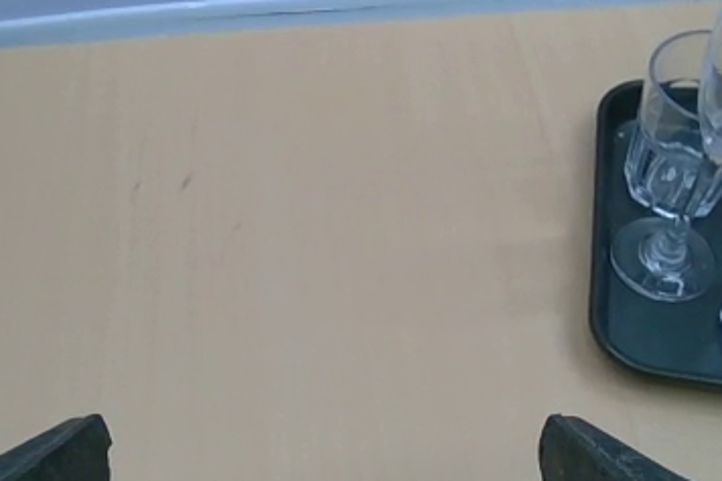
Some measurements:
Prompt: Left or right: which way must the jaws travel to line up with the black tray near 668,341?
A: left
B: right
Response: B: right

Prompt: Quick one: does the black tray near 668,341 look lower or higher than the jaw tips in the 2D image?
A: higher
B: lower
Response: A: higher

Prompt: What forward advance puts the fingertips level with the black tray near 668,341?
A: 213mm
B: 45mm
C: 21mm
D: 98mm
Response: A: 213mm

